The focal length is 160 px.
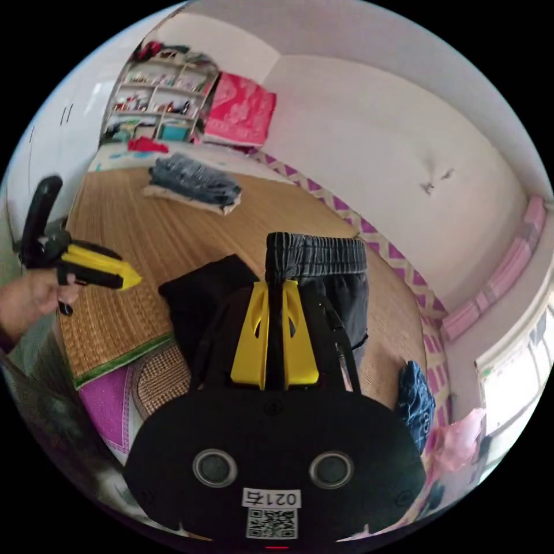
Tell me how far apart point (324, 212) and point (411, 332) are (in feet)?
5.35

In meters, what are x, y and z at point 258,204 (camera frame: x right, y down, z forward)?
(-0.148, -0.607, 1.149)

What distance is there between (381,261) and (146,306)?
90.99 inches

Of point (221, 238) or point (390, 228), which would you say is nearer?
point (221, 238)

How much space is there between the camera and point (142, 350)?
0.30 metres

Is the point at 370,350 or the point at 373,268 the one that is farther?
the point at 373,268

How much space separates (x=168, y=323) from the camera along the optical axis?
15.07 inches

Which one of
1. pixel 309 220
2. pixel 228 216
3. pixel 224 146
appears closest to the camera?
pixel 228 216

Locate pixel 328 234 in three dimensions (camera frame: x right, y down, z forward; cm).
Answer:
(45.3, -46.6, 141.8)

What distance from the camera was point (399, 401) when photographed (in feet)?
1.74

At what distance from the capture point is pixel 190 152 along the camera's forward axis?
146.9 cm

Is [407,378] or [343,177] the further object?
[343,177]

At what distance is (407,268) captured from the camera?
5.994ft

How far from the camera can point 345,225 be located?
196.8 cm

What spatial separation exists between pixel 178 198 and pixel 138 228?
313 mm

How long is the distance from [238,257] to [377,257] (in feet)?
6.48

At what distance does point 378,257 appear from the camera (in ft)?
6.36

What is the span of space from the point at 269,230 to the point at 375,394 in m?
1.04

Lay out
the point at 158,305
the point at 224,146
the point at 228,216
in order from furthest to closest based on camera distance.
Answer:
the point at 224,146
the point at 228,216
the point at 158,305

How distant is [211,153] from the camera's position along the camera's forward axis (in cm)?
171.4

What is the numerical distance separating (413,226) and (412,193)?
434mm

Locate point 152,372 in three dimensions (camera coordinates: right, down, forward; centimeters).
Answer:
(-30.1, 20.9, 28.9)

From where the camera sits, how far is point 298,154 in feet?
6.93
